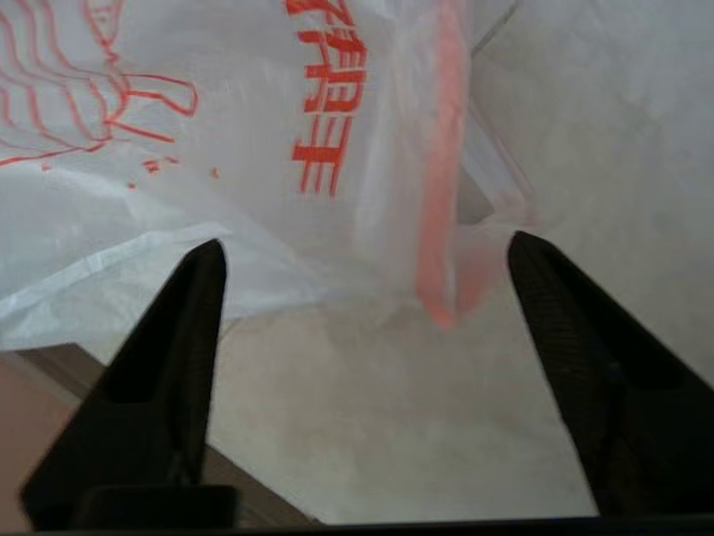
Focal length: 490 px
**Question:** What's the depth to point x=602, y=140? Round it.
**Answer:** Looking through the camera, point x=602, y=140 is about 28 cm away.

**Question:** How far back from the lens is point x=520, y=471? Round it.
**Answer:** Judging by eye, point x=520, y=471 is 38 cm from the camera.

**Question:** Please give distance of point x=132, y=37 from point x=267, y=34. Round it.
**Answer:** The 3D distance between point x=132, y=37 and point x=267, y=34 comes to 6 cm.

